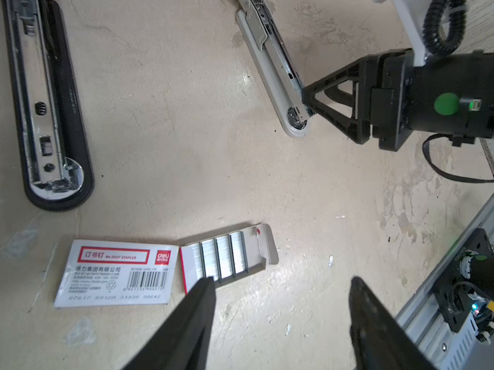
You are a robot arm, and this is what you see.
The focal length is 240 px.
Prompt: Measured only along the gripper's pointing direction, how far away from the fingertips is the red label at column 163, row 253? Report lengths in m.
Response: about 0.074 meters

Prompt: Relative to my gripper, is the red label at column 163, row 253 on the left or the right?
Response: left

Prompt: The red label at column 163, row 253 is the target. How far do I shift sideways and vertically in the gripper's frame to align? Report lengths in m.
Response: left 0.090 meters / down 0.061 meters

